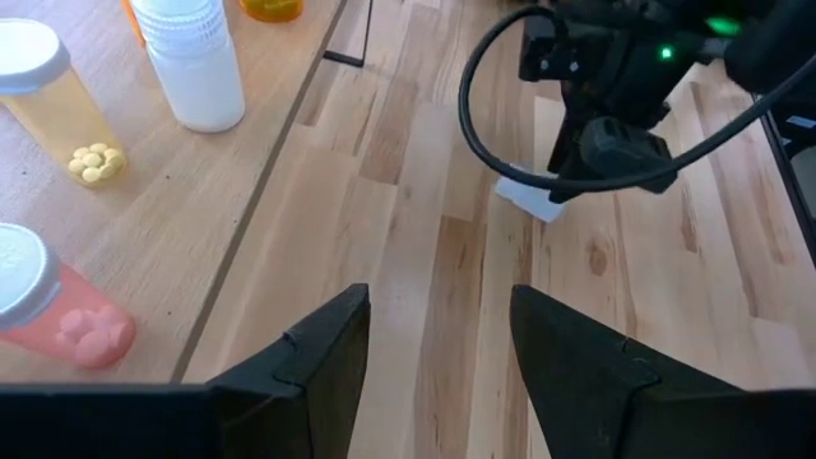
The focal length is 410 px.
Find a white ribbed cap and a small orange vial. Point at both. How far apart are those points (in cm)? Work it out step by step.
White ribbed cap: at (29, 262), depth ≈ 9.9 cm
Small orange vial: at (64, 320), depth ≈ 11.5 cm
Gap across the image ≈ 1.8 cm
Depth gap = 11.5 - 9.9 = 1.6 cm
Total distance = sqrt(gap across the image^2 + depth gap^2) = sqrt(1.8^2 + 1.6^2) = 2.4 cm
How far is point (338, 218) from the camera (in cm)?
35.8
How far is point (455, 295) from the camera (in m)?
0.34
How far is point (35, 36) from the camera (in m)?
0.13
